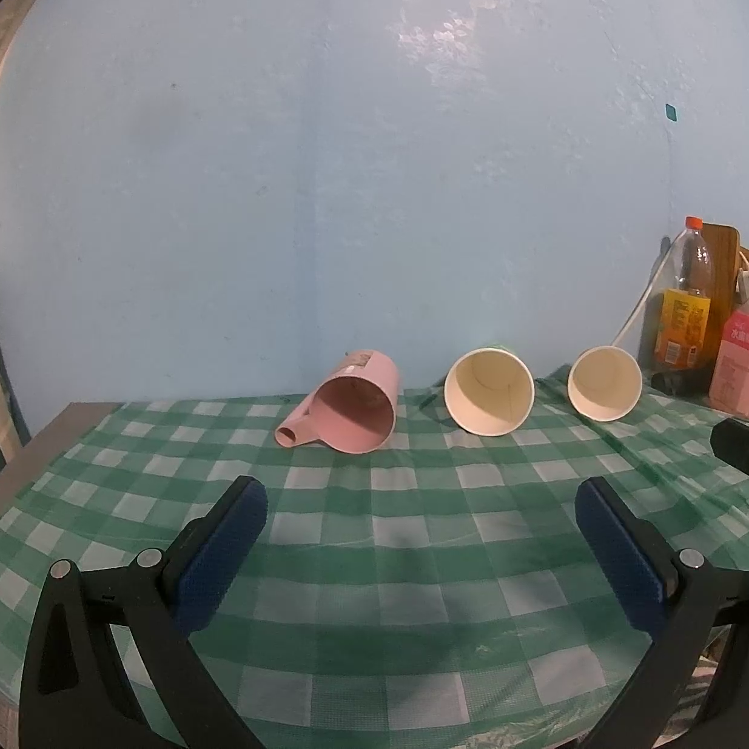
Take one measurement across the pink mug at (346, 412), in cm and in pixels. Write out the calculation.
True span ~ 7.4 cm
Edges: (319, 386), (380, 446)
Span in the image = sqrt((380 - 319)**2 + (446 - 386)**2) = 86 px
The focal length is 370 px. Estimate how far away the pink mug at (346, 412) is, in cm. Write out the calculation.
Depth = focal length * true span / span in the image = 370 * 7.4 / 86 = 31.8 cm
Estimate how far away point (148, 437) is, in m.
0.298
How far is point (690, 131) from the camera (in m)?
0.437
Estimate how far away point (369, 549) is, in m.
0.210
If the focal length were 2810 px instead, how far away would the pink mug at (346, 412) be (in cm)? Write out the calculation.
Depth = focal length * true span / span in the image = 2810 * 7.4 / 86 = 241.8 cm
